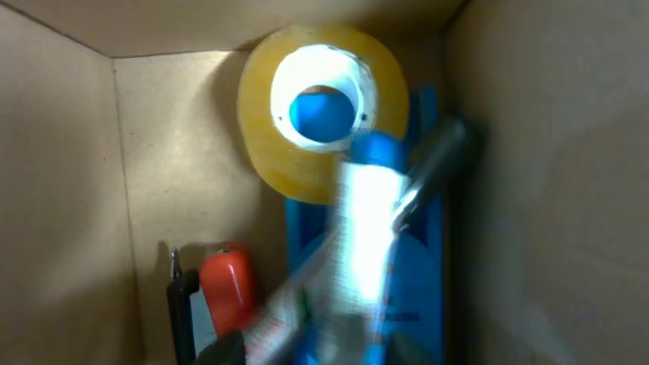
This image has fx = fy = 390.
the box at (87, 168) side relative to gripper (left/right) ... Left
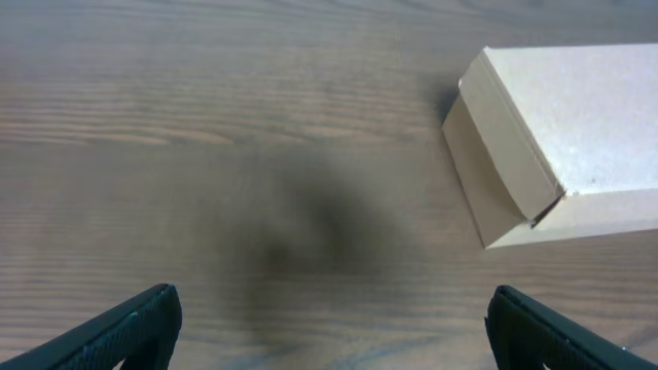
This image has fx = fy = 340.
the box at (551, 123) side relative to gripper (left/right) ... Right
